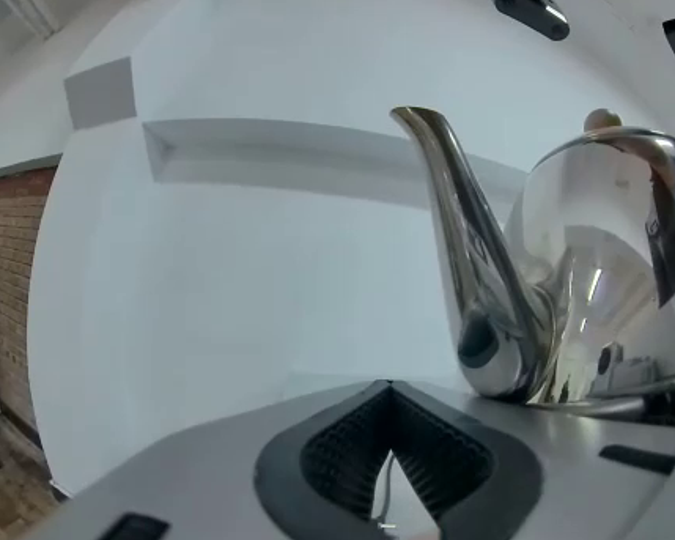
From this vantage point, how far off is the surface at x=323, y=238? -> 78 cm
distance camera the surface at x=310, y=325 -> 76 cm
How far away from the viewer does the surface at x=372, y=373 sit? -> 74 cm
